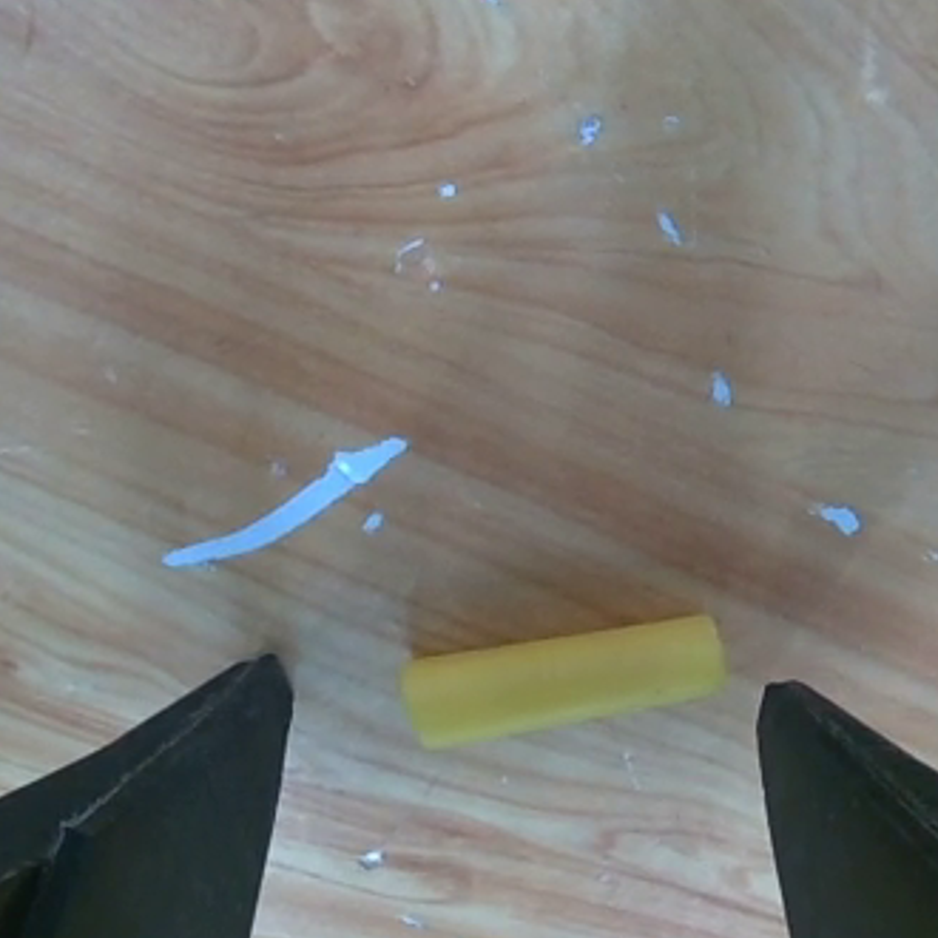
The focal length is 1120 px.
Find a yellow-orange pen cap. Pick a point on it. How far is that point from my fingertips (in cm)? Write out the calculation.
Where the fingertips would meet: at (515, 697), depth ≈ 14.9 cm
Yellow-orange pen cap: at (518, 689), depth ≈ 15.0 cm
Ahead = object depth − fingertip depth = 15.0 − 14.9 = 0.1 cm
Right of the fingertips ≈ 0.0 cm
Down from the fingertips ≈ -0.1 cm
Total distance = √(ahead² + right² + down²) = √(0.1² + 0.0² + (-0.1)²) = 0.1 cm
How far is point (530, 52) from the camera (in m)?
0.112
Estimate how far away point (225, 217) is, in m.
0.118
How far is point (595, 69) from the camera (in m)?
0.114
